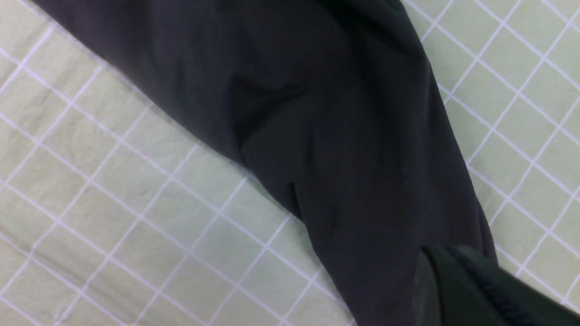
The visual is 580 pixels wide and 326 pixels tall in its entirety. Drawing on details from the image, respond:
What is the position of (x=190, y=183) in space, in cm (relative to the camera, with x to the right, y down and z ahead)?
(-8.7, 1.0, 33.1)

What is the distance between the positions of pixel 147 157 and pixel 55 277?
118 millimetres

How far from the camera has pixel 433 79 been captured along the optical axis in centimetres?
31.8

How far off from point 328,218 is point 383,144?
0.072m

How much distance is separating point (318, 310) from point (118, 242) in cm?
17.1

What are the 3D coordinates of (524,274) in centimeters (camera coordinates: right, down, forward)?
(19.4, 9.0, 35.6)

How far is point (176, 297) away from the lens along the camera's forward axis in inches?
13.05

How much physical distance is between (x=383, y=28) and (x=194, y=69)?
0.471 ft

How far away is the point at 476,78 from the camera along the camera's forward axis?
35.0cm

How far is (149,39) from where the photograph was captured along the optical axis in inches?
11.53

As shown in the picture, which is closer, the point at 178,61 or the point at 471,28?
the point at 178,61

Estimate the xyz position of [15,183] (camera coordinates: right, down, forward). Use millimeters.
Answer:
(-219, 10, 319)

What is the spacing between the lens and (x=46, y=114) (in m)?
0.320

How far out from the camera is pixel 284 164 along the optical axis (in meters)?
0.316

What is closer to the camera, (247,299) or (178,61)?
(178,61)

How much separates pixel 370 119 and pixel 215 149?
0.404 ft

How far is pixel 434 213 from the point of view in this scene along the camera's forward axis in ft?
1.059

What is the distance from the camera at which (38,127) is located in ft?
1.050

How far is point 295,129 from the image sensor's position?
0.317 metres

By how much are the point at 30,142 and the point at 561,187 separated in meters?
0.439
